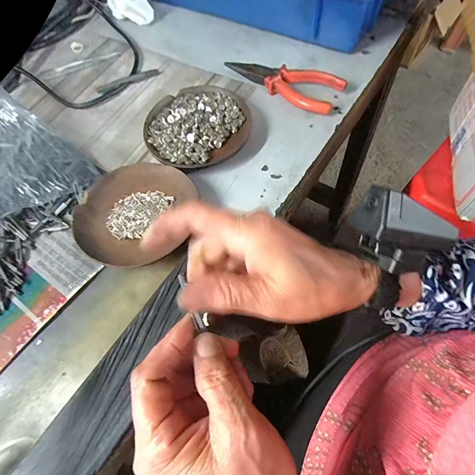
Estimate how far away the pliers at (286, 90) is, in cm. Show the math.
Opposite edges: (224, 64), (347, 84)
Real size across the line of sight ≈ 14.6 cm
Apparent size = √((347 - 224)² + (84 - 64)²) = 125 px
Focal length ≈ 290 px
Distance from the camera = focal length · real size / apparent size = 290 · 14.6 / 125 = 33.9 cm
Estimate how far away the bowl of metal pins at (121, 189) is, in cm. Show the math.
Opposite edges: (85, 199), (198, 199)
Real size across the line of sight ≈ 10.9 cm
Apparent size = 198 - 85 = 113 px
Distance from the camera = focal length · real size / apparent size = 290 · 10.9 / 113 = 28.0 cm
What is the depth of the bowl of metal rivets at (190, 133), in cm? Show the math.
Opposite edges: (143, 128), (250, 128)
Real size across the line of sight ≈ 11.7 cm
Apparent size = 250 - 143 = 107 px
Distance from the camera = focal length · real size / apparent size = 290 · 11.7 / 107 = 31.7 cm
